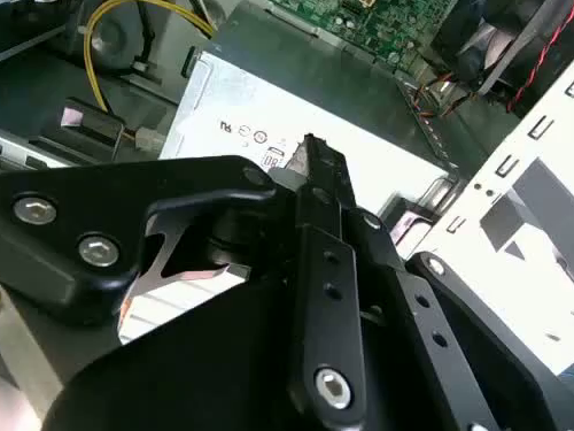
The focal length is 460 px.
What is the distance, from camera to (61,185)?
84 millimetres

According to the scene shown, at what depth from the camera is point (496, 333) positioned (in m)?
0.103

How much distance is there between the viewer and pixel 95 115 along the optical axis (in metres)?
0.222

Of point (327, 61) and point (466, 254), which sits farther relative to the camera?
point (466, 254)

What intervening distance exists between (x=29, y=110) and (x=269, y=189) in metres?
0.213

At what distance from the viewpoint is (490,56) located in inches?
8.59

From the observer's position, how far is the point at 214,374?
69mm

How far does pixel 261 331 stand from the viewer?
0.081 m

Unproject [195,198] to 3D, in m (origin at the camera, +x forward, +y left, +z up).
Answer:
(0.099, 0.020, 0.004)

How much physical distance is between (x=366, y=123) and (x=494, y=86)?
0.061 metres

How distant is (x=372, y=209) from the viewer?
9.39 inches

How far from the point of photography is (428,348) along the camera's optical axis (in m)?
0.082

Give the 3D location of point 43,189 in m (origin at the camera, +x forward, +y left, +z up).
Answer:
(0.081, 0.044, 0.005)

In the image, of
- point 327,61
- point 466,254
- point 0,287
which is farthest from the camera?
point 466,254

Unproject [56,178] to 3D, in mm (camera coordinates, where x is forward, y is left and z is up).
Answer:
(84, 43, 7)

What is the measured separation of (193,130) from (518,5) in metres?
0.162

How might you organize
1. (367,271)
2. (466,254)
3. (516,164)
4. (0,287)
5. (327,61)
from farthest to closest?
(466,254), (327,61), (516,164), (367,271), (0,287)

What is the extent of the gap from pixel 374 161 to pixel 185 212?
14.4cm

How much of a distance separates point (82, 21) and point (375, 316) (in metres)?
0.327

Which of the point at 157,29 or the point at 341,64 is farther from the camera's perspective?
the point at 157,29

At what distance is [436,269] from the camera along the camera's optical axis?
0.397 ft

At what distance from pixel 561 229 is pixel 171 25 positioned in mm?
317

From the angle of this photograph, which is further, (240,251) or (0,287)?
(240,251)
